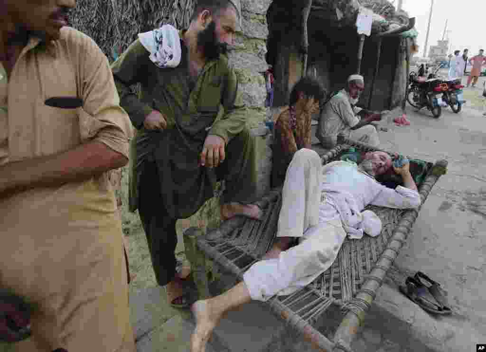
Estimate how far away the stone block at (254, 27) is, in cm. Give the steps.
Endpoints: (253, 12), (253, 38)
True span ≈ 21.9 cm
Span in pixels = 38 - 12 = 26 px
Focal length ≈ 290 px
Distance = focal length * true span / span in pixels = 290 * 21.9 / 26 = 244.3 cm
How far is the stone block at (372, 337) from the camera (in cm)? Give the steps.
Endpoints: (361, 337), (382, 337)
True span ≈ 15.3 cm
Span in pixels = 382 - 361 = 21 px
Distance = focal length * true span / span in pixels = 290 * 15.3 / 21 = 211.3 cm
